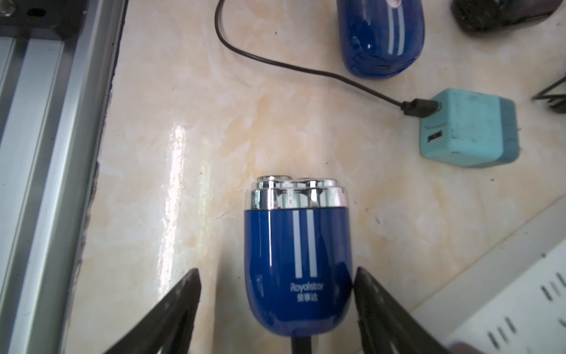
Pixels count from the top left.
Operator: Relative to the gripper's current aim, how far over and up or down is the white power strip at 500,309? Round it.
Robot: Go 13 cm right and 3 cm down.
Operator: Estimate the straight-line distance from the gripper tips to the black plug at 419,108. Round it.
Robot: It measures 14 cm.
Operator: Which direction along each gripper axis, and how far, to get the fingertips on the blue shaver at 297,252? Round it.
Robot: It needs 1 cm right, 2 cm up and 0 cm back.
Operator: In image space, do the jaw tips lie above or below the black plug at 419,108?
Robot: The jaw tips appear below the black plug at 419,108 in the image.
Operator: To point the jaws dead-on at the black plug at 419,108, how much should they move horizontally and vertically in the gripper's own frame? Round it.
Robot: Aligning the claw with the black plug at 419,108 in the gripper's frame takes 10 cm right and 6 cm up.
